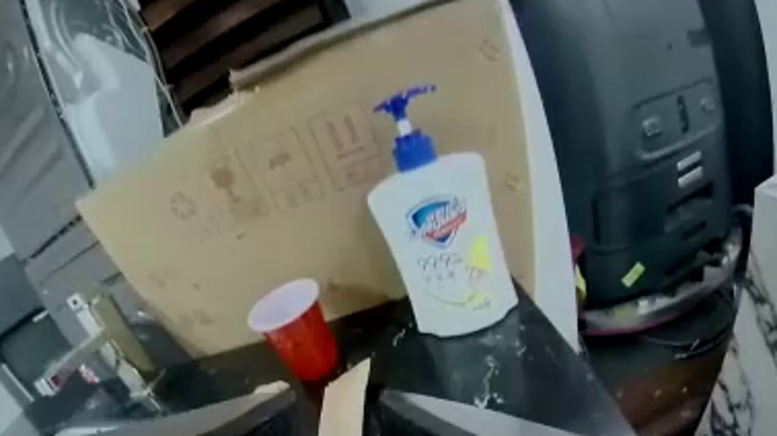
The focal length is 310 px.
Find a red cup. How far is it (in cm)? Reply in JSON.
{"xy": [294, 330], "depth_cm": 25.3}
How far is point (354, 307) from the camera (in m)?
0.350
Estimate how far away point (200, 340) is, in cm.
40.4
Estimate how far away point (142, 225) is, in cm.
31.9
